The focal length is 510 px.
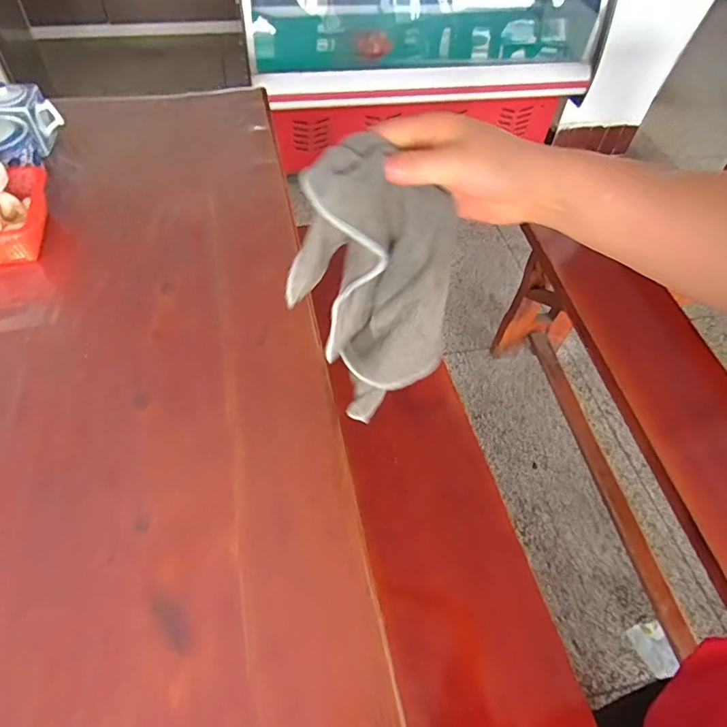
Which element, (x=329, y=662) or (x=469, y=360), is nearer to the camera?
(x=329, y=662)

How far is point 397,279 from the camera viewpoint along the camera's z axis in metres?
0.370

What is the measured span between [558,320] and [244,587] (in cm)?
124.2

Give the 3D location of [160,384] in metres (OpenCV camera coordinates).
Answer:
(-0.211, 0.022, 0.533)

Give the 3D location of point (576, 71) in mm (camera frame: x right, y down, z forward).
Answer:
(770, -1055, 1858)

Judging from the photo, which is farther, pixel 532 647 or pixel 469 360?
pixel 469 360

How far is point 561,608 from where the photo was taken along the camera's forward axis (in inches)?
43.16

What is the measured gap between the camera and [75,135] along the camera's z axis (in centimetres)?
81.0

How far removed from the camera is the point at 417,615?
27.05 inches

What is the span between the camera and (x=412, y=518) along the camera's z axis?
0.770 m

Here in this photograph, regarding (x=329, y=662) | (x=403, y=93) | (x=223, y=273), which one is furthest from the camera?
(x=403, y=93)

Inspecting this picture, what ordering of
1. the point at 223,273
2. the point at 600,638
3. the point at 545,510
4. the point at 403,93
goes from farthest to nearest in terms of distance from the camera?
the point at 403,93, the point at 545,510, the point at 600,638, the point at 223,273

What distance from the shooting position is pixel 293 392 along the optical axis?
1.748ft

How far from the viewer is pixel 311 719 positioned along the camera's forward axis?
0.372 metres

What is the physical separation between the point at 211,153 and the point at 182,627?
665 mm

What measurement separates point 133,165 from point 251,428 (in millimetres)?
494

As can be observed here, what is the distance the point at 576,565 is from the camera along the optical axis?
3.765ft

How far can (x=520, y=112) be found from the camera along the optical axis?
203.5 centimetres

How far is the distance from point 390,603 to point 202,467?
0.362 meters

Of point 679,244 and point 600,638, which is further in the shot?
point 600,638

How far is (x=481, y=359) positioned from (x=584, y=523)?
0.534 metres

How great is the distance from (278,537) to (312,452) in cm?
8.5

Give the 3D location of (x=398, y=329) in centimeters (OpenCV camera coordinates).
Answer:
(2.7, -2.6, 39.2)
